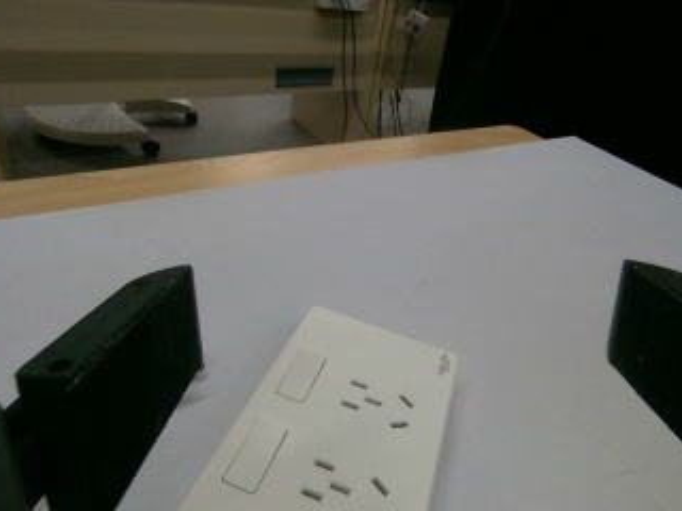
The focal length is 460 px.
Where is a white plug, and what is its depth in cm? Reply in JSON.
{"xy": [331, 441], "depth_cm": 19.1}
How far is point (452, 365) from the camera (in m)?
0.24
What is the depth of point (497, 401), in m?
0.25
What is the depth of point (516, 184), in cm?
49.3
